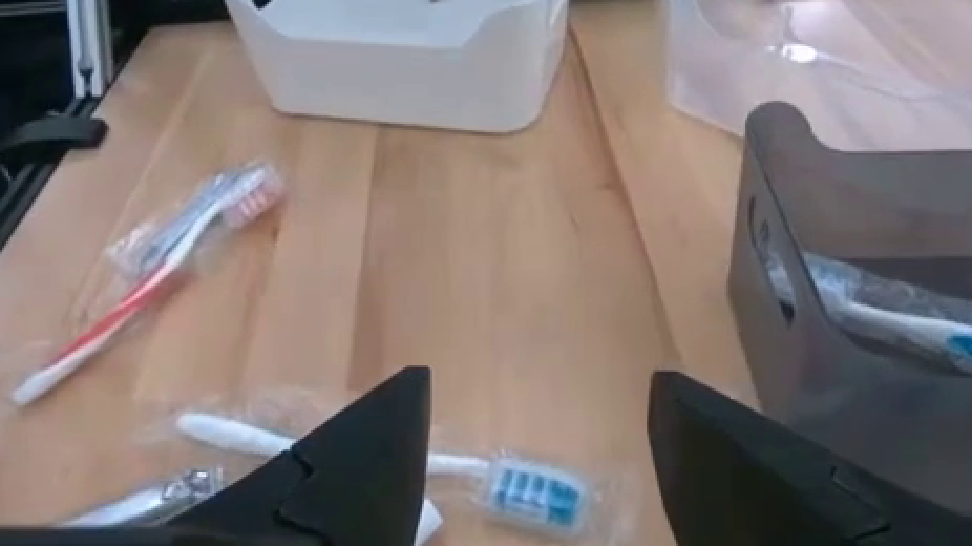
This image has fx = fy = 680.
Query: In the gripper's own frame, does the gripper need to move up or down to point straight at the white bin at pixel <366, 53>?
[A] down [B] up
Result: B
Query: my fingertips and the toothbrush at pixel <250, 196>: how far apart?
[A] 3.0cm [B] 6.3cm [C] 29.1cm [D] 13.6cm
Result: C
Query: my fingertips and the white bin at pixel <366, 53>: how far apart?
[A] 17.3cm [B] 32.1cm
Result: B
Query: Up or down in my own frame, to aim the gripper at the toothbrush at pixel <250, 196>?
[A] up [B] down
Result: B
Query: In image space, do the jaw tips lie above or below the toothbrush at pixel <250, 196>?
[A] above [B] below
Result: B
